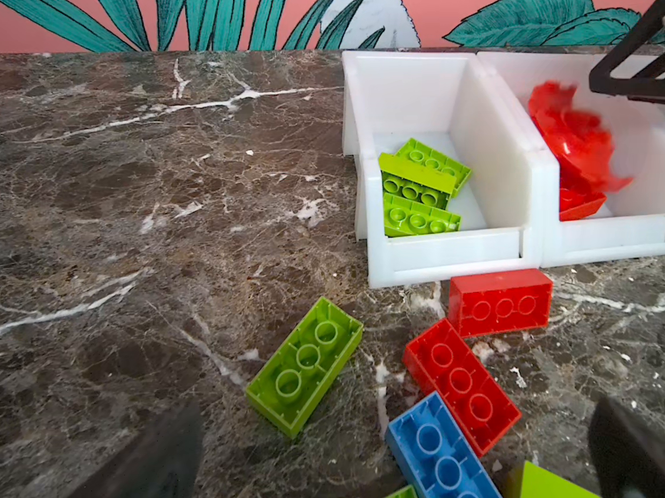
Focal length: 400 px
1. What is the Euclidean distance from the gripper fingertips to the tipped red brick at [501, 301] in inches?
roughly 6.9 in
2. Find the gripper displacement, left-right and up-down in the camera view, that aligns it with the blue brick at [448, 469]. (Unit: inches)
1.2 in right and 4.5 in down, then it's aligned.
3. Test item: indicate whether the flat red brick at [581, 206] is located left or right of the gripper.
right
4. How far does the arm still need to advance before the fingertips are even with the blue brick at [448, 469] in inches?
The blue brick at [448, 469] is 2.2 in ahead.
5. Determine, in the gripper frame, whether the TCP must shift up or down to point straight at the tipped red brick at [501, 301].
In the tool frame, the vertical direction toward the tipped red brick at [501, 301] is down.
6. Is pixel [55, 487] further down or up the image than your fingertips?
Pixel [55, 487] is further down in the image.
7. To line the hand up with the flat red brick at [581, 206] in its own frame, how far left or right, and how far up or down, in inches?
In the gripper frame, pointing the fingers straight at the flat red brick at [581, 206] calls for a shift of 6.1 in right and 2.5 in down.
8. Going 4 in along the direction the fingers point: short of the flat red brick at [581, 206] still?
Yes.
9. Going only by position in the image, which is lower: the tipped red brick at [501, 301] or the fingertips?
The fingertips are lower in the image.
